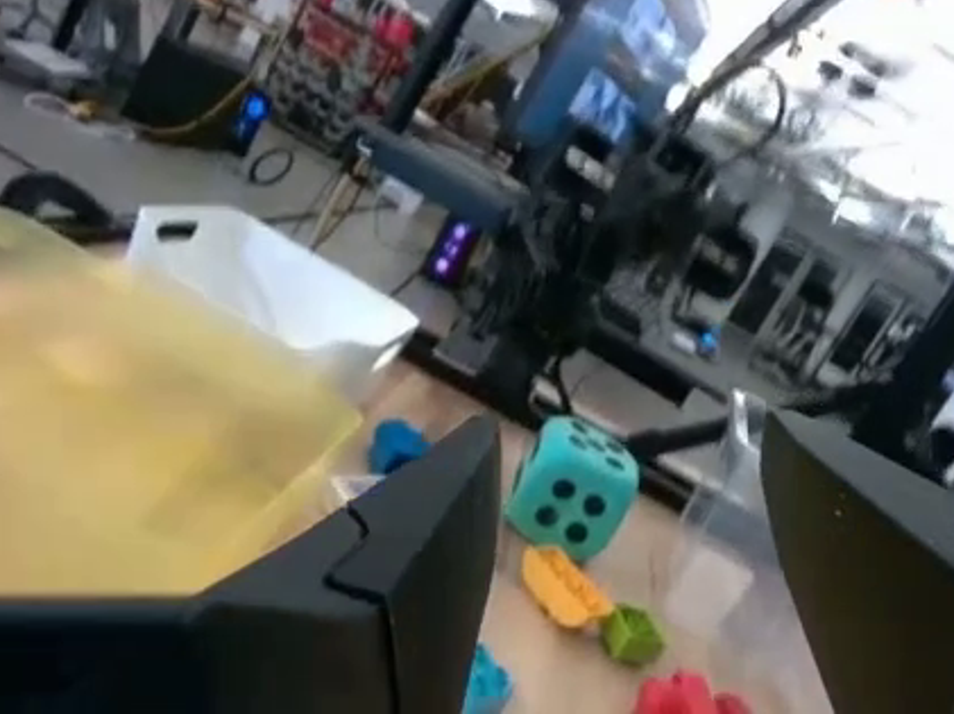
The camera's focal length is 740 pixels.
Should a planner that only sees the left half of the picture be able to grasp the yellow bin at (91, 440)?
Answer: Yes
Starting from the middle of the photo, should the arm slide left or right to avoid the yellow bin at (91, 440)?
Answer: Right
